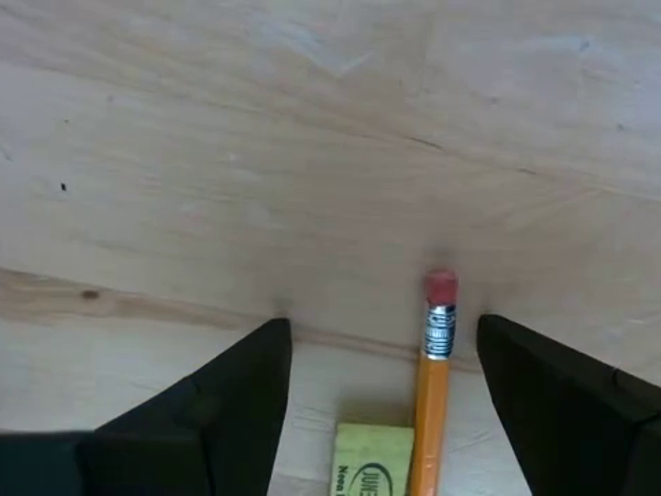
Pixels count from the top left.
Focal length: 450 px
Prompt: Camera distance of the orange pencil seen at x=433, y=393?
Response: 4.2 inches.

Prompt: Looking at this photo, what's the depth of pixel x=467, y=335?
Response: 4.1 inches.

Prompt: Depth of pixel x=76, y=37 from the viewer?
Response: 3.5 inches.

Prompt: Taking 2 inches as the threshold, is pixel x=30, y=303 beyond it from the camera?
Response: Yes.

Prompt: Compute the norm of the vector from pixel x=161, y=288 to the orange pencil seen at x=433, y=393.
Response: 2.7 inches.

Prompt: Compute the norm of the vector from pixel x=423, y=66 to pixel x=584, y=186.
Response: 1.7 inches.

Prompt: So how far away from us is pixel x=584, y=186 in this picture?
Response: 3.7 inches.

